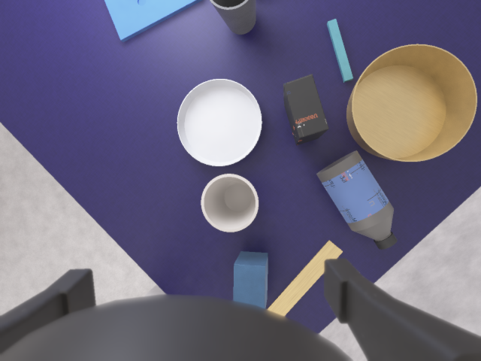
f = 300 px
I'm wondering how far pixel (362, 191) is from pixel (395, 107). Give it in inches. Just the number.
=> 6.1
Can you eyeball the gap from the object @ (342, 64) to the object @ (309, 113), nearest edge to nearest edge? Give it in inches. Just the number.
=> 2.6
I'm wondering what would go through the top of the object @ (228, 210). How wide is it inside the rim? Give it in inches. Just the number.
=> 3.1
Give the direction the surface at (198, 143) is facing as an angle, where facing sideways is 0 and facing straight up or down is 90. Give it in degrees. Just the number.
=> 90
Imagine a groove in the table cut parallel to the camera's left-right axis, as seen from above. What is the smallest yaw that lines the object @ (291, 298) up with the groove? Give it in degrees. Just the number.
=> 51
